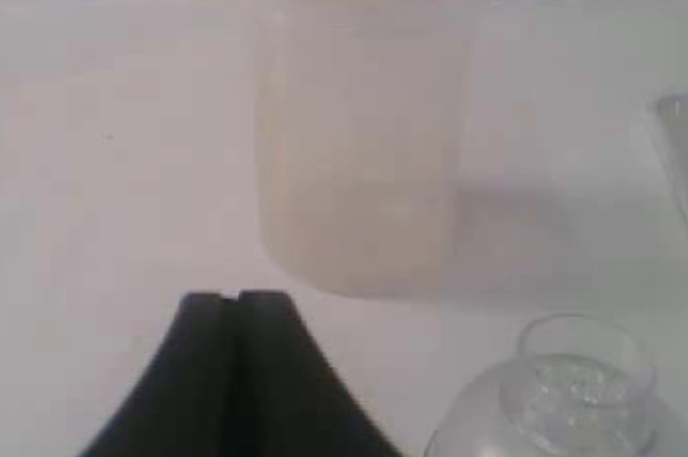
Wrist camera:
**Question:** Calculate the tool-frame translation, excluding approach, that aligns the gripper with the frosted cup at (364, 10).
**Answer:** It's 5.1 centimetres right and 2.3 centimetres down in the gripper's frame.

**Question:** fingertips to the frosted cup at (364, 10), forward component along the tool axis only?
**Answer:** 23.4 centimetres forward.

